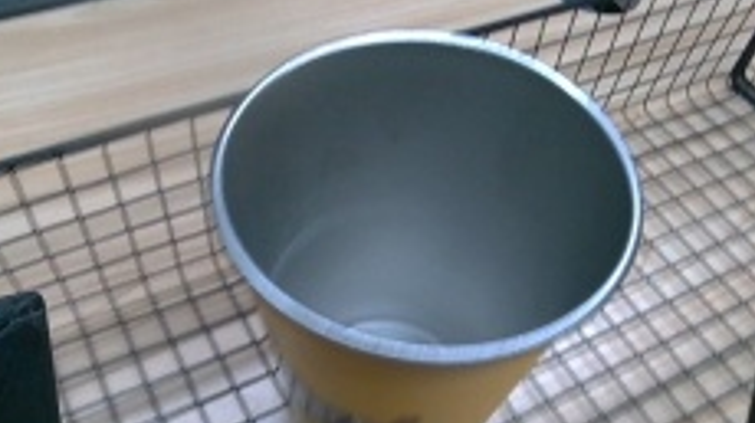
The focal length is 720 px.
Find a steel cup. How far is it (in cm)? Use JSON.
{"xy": [425, 185], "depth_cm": 19.8}
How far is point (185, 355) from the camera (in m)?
0.24
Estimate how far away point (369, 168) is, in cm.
19.4
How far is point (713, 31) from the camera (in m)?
0.36
